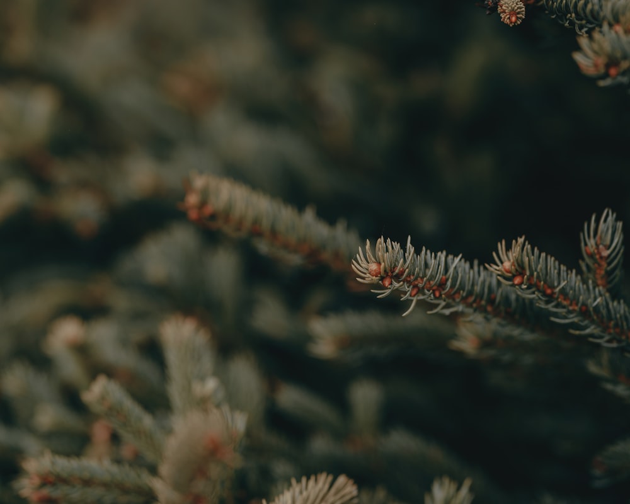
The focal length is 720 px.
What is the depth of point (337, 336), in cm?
41.1
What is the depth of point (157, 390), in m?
0.457
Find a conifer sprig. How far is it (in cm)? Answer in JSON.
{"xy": [268, 220], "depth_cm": 38.4}
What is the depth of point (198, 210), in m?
0.369
